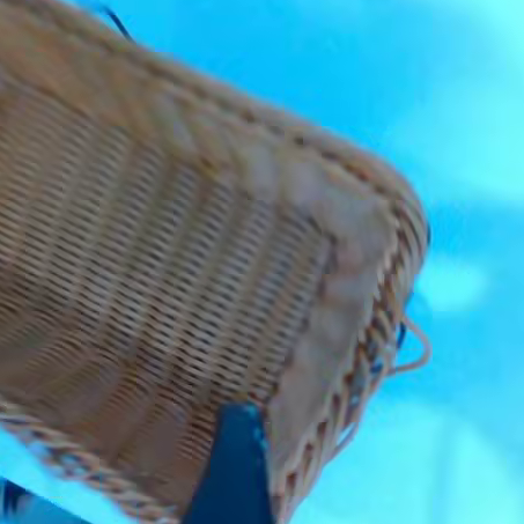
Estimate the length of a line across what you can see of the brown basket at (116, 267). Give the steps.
Real span ≈ 20.1 cm
Edges: (21, 439), (201, 76)
Span in the image = √((201 − 21)² + (439 − 76)²) = 405 px
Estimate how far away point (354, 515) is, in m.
0.442
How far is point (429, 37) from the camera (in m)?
0.404
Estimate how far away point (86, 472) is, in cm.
34.8
